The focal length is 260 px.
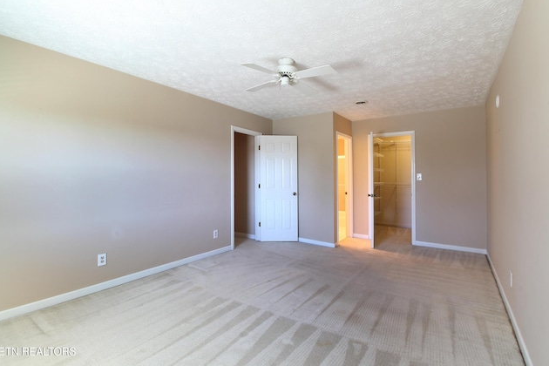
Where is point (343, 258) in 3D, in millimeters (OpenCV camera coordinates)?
(1063, 1155, 4017)

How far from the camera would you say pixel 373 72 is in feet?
9.65

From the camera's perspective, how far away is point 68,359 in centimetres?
180

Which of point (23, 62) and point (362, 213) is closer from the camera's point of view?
point (23, 62)

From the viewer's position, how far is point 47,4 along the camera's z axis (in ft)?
6.13

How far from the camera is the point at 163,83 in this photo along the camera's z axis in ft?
11.0

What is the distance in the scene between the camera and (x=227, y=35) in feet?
7.25

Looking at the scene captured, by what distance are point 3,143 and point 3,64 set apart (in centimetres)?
69

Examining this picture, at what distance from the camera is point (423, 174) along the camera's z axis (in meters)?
4.72

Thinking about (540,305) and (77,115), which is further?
(77,115)

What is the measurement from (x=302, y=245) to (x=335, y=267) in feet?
3.94

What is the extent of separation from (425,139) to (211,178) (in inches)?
150

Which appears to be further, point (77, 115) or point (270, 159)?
point (270, 159)

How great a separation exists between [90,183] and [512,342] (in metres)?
3.98

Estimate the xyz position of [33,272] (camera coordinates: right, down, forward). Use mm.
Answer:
(-2238, 830, 2449)

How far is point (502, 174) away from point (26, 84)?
470 cm

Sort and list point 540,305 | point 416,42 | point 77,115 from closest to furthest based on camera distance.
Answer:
point 540,305 → point 416,42 → point 77,115

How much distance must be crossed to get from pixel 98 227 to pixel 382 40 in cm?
337

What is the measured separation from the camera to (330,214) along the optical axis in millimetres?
4708

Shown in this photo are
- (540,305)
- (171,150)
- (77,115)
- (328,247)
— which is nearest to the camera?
(540,305)

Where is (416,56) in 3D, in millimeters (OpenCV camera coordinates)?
(1375, -1230, 2540)

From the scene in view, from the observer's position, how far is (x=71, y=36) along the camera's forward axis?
227 cm

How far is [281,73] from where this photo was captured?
270 centimetres
